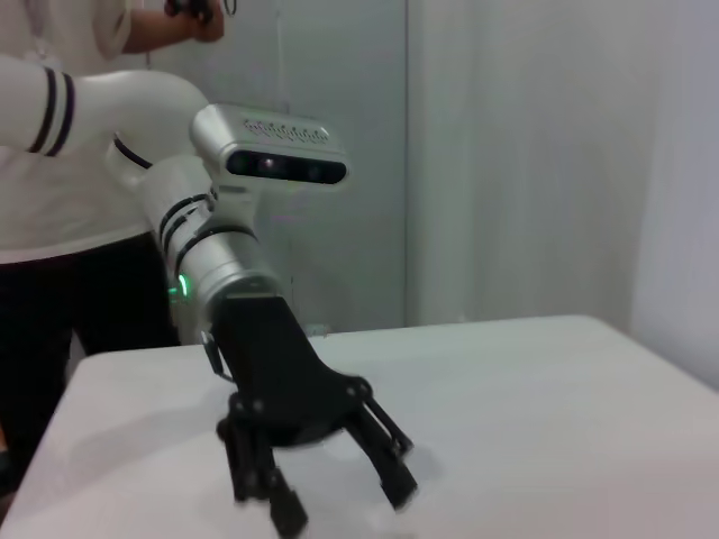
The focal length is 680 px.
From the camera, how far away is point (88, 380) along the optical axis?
0.654 meters

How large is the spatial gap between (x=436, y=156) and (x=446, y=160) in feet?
0.217

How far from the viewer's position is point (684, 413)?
606mm

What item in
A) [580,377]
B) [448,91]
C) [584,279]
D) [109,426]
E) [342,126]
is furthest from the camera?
[342,126]

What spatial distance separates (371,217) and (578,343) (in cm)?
108.8

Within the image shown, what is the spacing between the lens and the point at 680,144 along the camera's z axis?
70.3cm

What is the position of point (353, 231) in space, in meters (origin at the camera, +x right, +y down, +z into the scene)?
(-0.037, -0.104, 1.796)

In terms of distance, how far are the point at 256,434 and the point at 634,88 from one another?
72.9 centimetres

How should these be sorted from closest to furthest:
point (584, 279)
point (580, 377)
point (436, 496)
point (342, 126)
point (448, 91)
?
point (436, 496)
point (580, 377)
point (584, 279)
point (448, 91)
point (342, 126)

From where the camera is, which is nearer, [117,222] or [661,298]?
[661,298]

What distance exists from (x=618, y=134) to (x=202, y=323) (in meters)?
0.698

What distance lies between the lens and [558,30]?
1.019 metres

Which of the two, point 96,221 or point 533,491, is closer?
point 533,491

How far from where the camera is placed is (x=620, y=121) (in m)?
0.900

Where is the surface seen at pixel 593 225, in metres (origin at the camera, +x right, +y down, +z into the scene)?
(0.323, -0.066, 0.975)

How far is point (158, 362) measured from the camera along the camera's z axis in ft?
2.285

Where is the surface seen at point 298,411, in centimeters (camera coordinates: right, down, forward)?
(-3.4, 7.0, 33.7)

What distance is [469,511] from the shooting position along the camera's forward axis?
47.2 centimetres

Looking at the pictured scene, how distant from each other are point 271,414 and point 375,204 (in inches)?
58.25

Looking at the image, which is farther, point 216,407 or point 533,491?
point 216,407

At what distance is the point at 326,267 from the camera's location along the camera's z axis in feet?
5.934

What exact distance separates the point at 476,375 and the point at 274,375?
36.4cm

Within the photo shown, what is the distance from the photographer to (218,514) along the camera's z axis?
1.526ft
